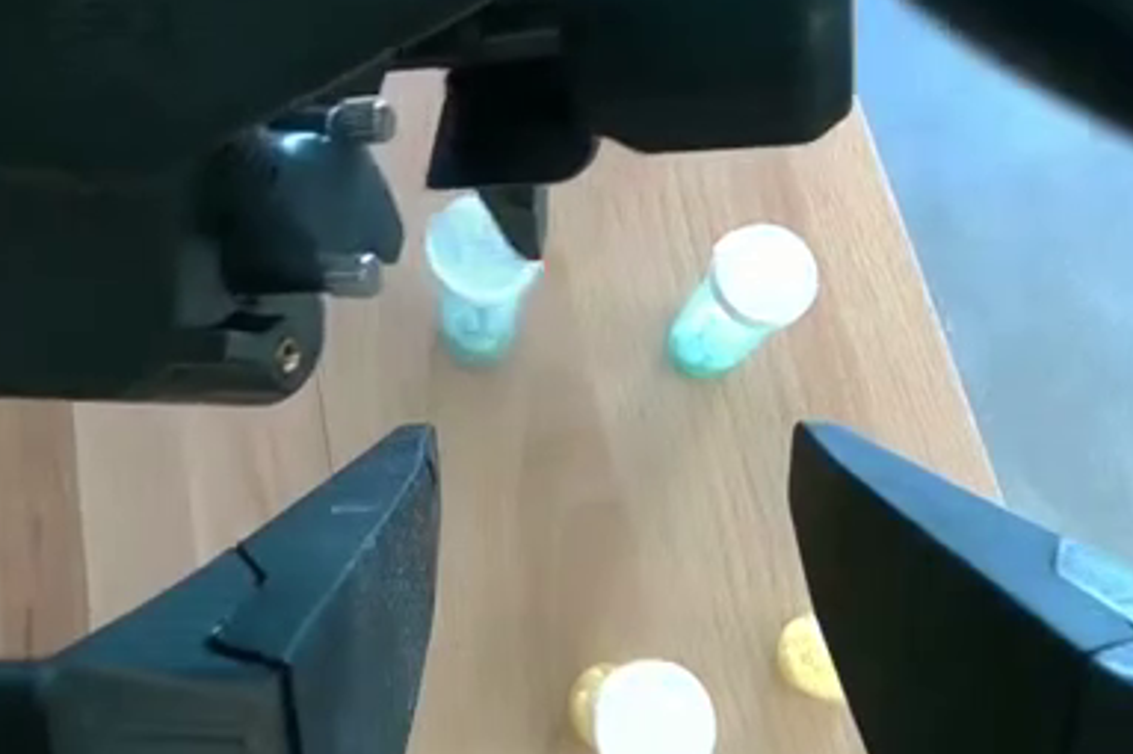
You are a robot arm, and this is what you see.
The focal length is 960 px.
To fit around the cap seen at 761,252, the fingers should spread 27 mm.
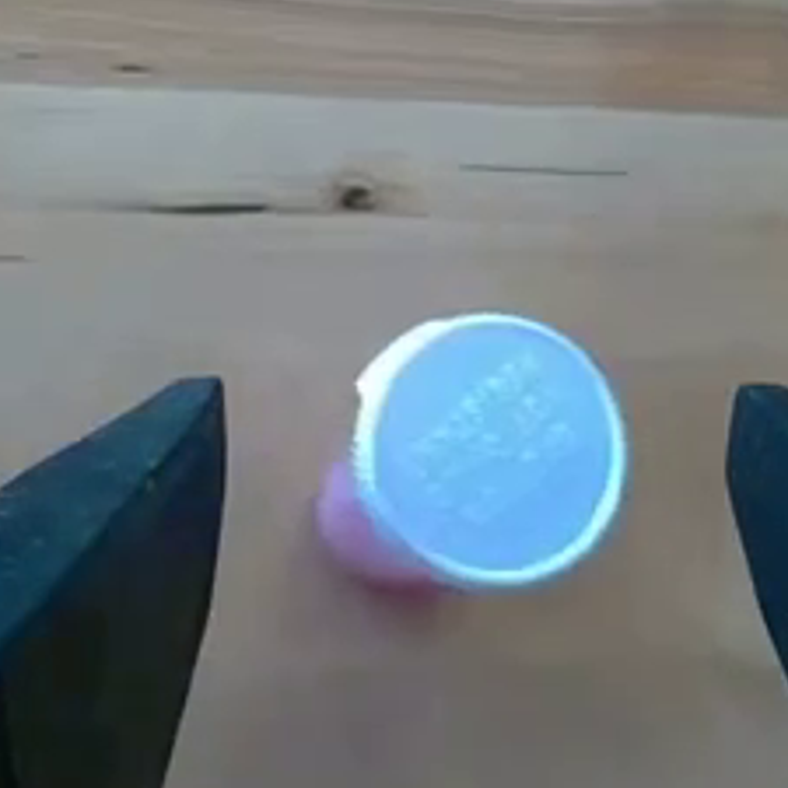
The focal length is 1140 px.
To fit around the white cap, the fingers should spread 26 mm.
